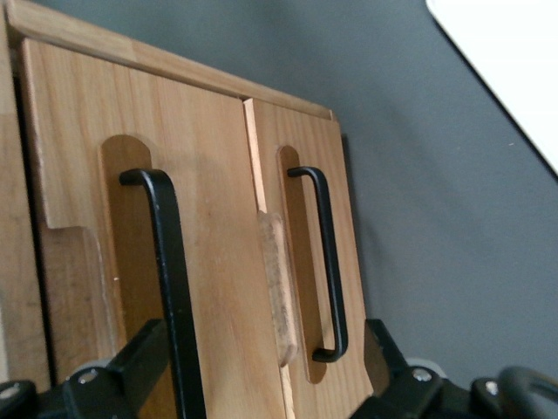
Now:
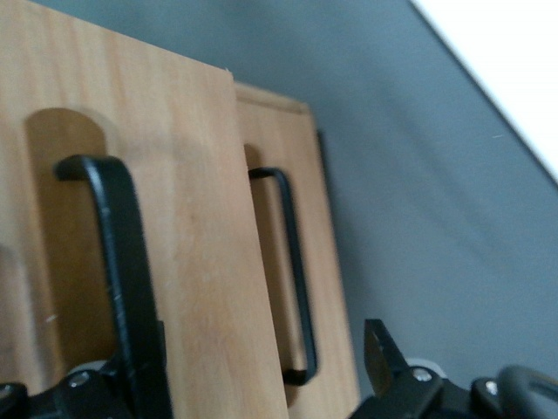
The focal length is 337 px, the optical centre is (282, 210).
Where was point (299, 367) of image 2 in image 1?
[327, 346]
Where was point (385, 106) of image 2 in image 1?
[406, 115]
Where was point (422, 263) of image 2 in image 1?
[437, 258]
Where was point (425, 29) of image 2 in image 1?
[445, 46]
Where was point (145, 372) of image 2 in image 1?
on the gripper
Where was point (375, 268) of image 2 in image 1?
[392, 263]
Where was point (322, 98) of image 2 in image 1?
[346, 105]
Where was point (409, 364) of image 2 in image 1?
on the gripper
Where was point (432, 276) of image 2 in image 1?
[446, 270]
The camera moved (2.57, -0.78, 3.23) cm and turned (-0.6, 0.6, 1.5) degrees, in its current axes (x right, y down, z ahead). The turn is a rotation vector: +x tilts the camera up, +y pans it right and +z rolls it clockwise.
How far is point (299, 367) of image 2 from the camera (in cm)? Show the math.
Same point in image 1: (327, 346)
Lens distortion: small
With the camera's turn undone = (327, 346) rotated by (0.6, -0.6, -1.5) degrees = (327, 341)
Parallax in x = 327 - 299 = 28 px
Pixels from centre = 327 - 282 = 45 px
Depth = (focal length * move right - pixels from centre * move ahead) / parallax = (337 * 2.57 - 45 * 3.23) / 28 = (866.09 - 145.35) / 28 = 720.74 / 28 = 25.7 cm
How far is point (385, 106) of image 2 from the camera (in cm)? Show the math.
Same point in image 1: (406, 115)
Lens distortion: small
With the camera's turn undone = (406, 115) rotated by (0.6, -0.6, -1.5) degrees = (400, 108)
Parallax in x = 400 - 385 = 15 px
Pixels from centre = 400 - 282 = 118 px
Depth = (focal length * move right - pixels from centre * move ahead) / parallax = (337 * 2.57 - 118 * 3.23) / 15 = (866.09 - 381.14) / 15 = 484.95 / 15 = 32.3 cm
